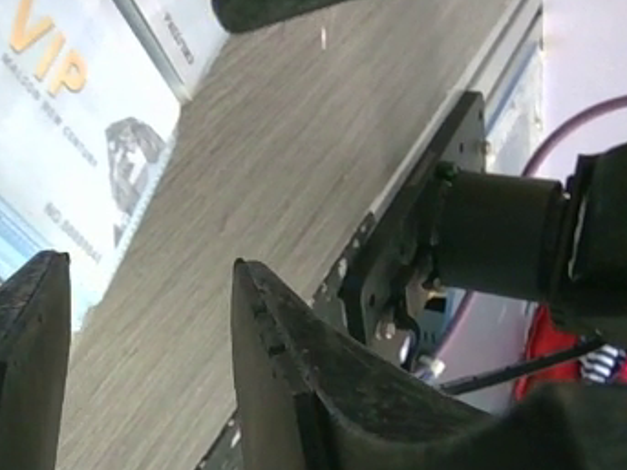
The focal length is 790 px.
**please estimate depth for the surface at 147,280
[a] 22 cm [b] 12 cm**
[a]

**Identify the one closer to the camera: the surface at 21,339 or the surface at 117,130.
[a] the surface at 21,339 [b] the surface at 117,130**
[a]

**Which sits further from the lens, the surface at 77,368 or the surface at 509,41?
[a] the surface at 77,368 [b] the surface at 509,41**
[b]

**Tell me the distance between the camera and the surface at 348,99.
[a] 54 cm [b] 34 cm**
[b]

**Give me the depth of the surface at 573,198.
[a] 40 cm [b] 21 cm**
[a]

